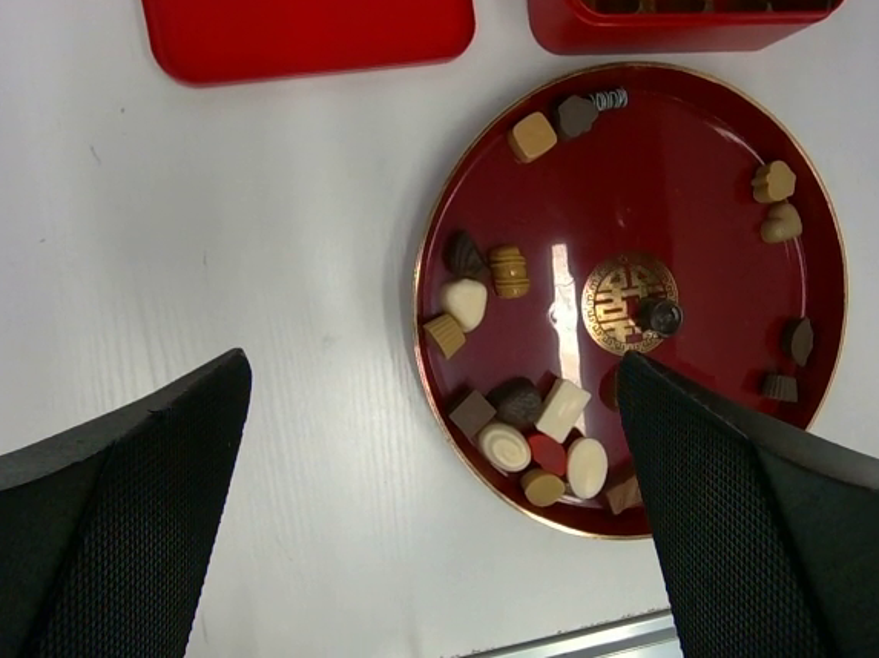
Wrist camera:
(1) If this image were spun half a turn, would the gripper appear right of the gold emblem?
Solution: yes
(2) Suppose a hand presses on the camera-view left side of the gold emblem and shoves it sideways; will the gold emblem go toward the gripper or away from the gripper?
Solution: away from the gripper
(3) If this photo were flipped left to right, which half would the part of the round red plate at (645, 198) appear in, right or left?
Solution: left
